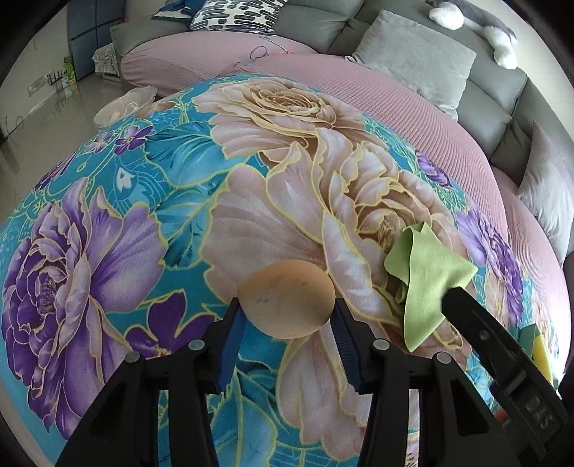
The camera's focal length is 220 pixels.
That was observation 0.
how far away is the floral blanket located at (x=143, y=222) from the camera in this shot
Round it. 0.14m
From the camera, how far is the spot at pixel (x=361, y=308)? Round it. 0.14m
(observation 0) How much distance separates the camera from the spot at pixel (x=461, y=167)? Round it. 0.30m
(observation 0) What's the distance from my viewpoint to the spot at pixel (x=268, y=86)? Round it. 0.26m
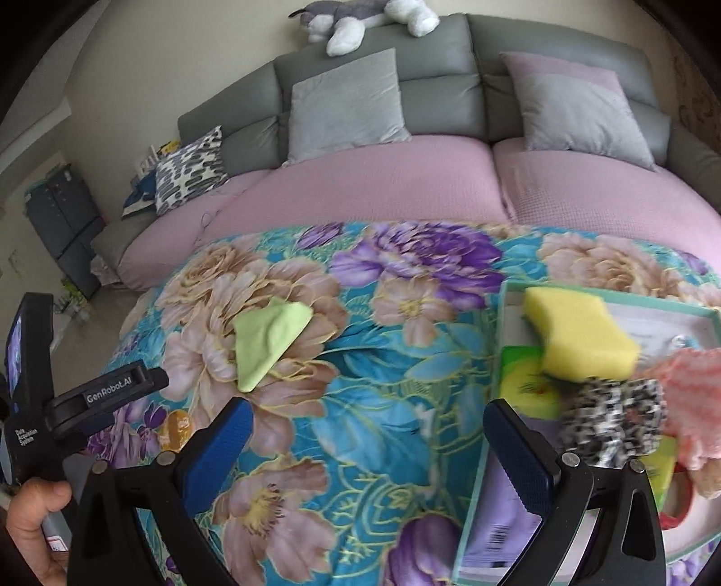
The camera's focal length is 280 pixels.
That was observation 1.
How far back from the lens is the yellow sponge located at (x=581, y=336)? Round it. 0.13m
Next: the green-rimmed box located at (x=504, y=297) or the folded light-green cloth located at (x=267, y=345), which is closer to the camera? the green-rimmed box
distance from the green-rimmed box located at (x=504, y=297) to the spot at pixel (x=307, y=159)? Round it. 0.74m
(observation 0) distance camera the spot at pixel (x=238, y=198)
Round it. 0.16m
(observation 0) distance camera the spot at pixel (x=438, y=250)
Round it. 0.14m
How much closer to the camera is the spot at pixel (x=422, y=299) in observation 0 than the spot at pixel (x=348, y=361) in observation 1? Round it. 0.11m
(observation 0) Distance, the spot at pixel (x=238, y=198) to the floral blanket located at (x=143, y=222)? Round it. 0.08m
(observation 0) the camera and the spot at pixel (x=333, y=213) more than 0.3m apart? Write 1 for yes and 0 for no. 0
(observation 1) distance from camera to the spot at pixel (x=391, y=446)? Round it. 0.18m
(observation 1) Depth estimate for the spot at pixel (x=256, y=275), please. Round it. 0.37m
